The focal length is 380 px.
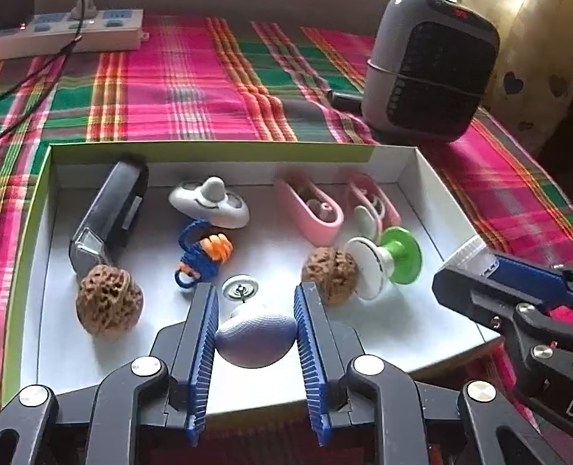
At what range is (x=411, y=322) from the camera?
0.198 meters

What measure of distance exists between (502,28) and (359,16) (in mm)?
326

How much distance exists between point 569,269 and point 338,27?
55.6 centimetres

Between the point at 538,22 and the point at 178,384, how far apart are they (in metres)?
0.829

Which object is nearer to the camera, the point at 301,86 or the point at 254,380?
the point at 254,380

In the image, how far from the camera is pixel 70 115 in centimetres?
24.3

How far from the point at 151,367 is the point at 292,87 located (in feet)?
1.053

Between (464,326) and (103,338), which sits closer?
(103,338)

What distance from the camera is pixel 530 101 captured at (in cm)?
66.6

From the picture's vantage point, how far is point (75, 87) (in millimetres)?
268

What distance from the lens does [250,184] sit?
0.765ft

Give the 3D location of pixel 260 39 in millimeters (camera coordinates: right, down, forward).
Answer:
(-29, -240, 423)

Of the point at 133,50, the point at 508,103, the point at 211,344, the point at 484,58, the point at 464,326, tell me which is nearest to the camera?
the point at 211,344

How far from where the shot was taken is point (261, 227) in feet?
0.707

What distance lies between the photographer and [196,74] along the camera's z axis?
12.74 inches

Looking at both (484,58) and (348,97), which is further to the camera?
(348,97)

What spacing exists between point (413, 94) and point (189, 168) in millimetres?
196

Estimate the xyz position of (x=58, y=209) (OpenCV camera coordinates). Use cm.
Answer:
(-12.9, -1.1, 18.5)

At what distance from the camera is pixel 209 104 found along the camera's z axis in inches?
11.38

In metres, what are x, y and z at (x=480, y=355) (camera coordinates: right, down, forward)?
(0.110, 0.070, 0.183)

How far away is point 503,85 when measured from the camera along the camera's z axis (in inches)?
25.45

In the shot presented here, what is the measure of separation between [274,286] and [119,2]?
46.6 cm

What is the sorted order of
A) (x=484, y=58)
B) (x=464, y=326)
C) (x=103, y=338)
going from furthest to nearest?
(x=484, y=58) → (x=464, y=326) → (x=103, y=338)
